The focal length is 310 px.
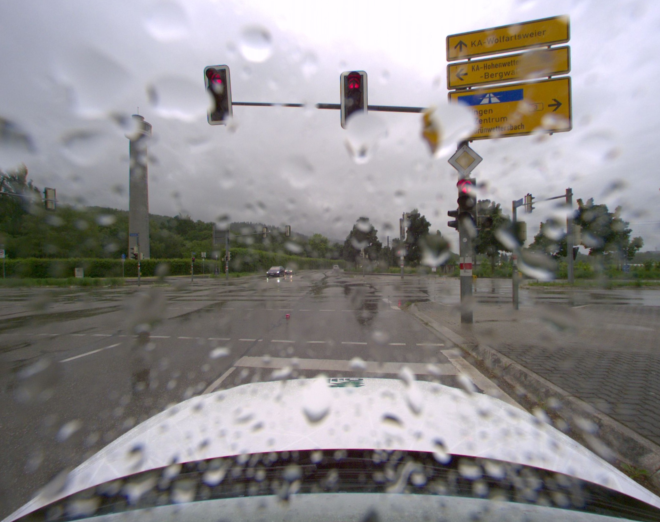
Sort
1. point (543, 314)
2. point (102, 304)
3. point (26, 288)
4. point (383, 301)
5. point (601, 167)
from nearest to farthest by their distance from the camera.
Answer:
point (601, 167), point (543, 314), point (383, 301), point (102, 304), point (26, 288)

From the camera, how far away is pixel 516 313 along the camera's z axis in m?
8.78

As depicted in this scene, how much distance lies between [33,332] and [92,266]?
4372 centimetres

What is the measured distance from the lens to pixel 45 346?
5.95 meters

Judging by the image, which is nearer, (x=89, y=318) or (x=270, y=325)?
(x=270, y=325)

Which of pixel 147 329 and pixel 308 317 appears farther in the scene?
pixel 308 317

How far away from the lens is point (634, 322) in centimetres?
738

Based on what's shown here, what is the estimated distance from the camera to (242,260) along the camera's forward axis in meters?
49.5

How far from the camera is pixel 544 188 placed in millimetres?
7182

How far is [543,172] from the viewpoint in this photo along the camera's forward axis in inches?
282

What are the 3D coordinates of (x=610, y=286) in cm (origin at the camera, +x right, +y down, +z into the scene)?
(1490, 133, 1627)

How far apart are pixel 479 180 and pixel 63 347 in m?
9.57

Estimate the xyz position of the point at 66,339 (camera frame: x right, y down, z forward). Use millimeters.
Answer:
(-5403, 1584, 6450)

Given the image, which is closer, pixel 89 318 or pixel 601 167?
pixel 601 167

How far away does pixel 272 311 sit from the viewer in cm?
979

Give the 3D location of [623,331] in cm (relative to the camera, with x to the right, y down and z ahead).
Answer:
(618, 146, 645)

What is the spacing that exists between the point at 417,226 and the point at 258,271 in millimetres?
27407

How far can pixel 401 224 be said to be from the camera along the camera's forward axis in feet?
104

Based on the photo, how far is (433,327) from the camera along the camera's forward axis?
7011mm

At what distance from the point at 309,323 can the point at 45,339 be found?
5669 millimetres

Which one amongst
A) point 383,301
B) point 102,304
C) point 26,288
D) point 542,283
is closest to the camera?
point 383,301

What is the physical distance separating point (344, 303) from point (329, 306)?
3.26ft

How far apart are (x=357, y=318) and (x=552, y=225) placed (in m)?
54.1
